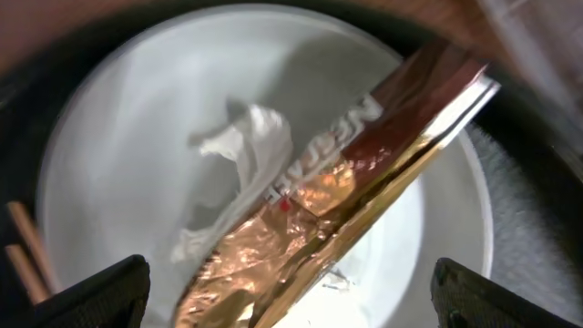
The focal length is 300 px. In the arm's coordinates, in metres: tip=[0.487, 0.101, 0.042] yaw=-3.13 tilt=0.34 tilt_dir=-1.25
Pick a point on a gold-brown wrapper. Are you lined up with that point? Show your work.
Gold-brown wrapper: pixel (271, 258)
Where the gripper would land: (290, 264)
Error right in the image ≈ -0.007 m
Error up in the image ≈ 0.001 m
Image right, in the arm's axes = (cos(yaw), sin(yaw)) = (cos(-3.13), sin(-3.13)) = (-1.000, -0.012)
Image up, in the arm's axes = (-sin(yaw), cos(yaw)) = (0.012, -1.000)
Move = error right × image right + error up × image up = -0.007 × (-1.000, -0.012) + 0.001 × (0.012, -1.000) = (0.007, -0.001) m
New position = tip + move = (0.487, 0.101) + (0.007, -0.001) = (0.494, 0.100) m
Distance to move = √(0.007² + (-0.001)²) = 0.007 m
Lined up (within 0.02 m)? 0.007 < 0.02, so yes
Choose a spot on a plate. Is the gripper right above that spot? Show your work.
Plate: pixel (278, 57)
Where the gripper would land: (290, 264)
Error right in the image ≈ -0.009 m
Error up in the image ≈ 0.076 m
Image right, in the arm's axes = (cos(yaw), sin(yaw)) = (cos(-3.13), sin(-3.13)) = (-1.000, -0.012)
Image up, in the arm's axes = (-sin(yaw), cos(yaw)) = (0.012, -1.000)
Move = error right × image right + error up × image up = -0.009 × (-1.000, -0.012) + 0.076 × (0.012, -1.000) = (0.010, -0.076) m
New position = tip + move = (0.487, 0.101) + (0.010, -0.076) = (0.497, 0.025) m
Distance to move = √(0.010² + (-0.076)²) = 0.077 m
Lined up (within 0.02 m)? 0.077 ≥ 0.02, so no
